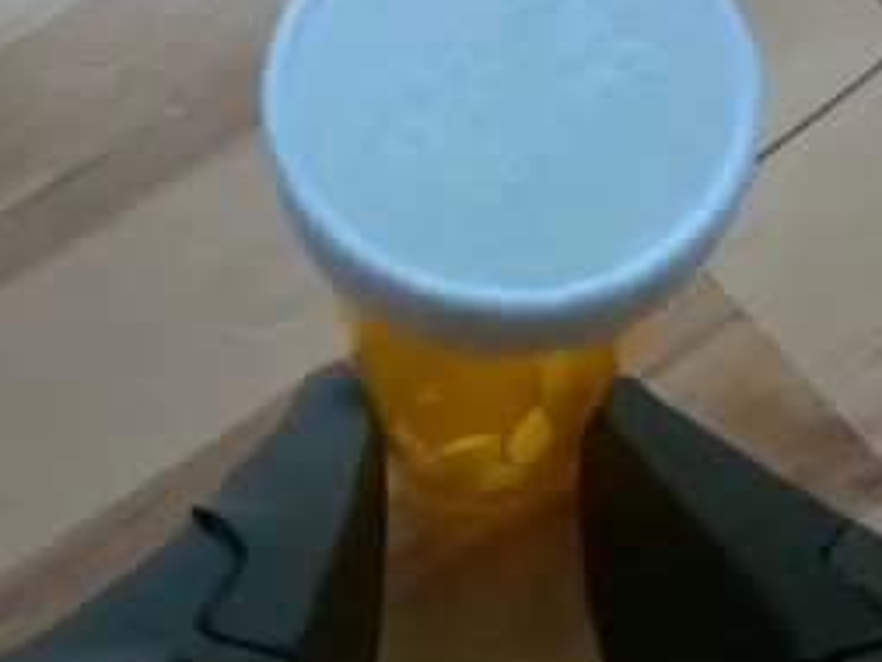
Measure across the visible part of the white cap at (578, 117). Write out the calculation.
Real size ≈ 2.7 cm
Edge pixels: (264, 117), (757, 117)
Size in pixels = 757 − 264 = 493 px
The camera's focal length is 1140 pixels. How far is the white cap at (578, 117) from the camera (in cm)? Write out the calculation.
Distance = focal length × real size ÷ size in pixels = 1140 × 2.7 ÷ 493 = 6.2 cm
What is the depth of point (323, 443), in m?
0.087
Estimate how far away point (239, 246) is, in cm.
13.3
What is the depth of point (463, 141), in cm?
6.1
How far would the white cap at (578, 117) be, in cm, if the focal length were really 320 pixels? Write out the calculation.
Distance = focal length × real size ÷ size in pixels = 320 × 2.7 ÷ 493 = 1.8 cm
